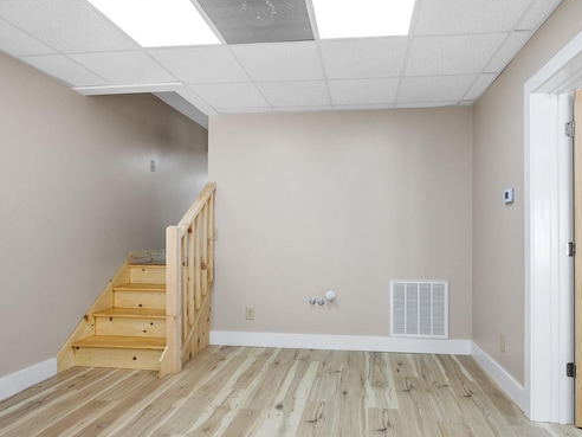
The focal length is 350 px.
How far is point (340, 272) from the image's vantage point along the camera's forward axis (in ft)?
11.1

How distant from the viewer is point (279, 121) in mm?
3581

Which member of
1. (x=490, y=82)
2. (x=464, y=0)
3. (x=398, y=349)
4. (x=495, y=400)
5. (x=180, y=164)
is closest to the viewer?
(x=464, y=0)

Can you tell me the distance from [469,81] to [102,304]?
12.3 ft

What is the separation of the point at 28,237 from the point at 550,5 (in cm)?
362

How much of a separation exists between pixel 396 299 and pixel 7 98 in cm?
342

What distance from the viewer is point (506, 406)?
2087 millimetres

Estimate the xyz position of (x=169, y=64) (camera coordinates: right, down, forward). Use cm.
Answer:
(-85, -110, 262)

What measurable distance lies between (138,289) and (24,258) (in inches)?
38.0

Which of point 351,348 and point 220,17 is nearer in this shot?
point 220,17

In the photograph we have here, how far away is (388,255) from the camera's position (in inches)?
130

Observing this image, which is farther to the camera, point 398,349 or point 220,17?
point 398,349

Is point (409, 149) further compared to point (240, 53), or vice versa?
point (409, 149)

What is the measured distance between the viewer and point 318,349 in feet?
10.9

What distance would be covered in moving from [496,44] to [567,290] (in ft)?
5.15

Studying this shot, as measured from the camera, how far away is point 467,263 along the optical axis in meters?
3.17

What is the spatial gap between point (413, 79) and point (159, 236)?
333cm

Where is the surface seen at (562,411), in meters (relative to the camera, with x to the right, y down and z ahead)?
(1.60, 1.13, 1.87)

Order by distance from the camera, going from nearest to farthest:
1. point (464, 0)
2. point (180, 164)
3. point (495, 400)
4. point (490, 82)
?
1. point (464, 0)
2. point (495, 400)
3. point (490, 82)
4. point (180, 164)

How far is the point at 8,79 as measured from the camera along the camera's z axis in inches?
102

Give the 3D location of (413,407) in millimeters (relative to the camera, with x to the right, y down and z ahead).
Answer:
(791, 1215, 2133)

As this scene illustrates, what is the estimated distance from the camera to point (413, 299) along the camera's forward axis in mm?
3235

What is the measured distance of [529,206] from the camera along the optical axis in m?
1.97
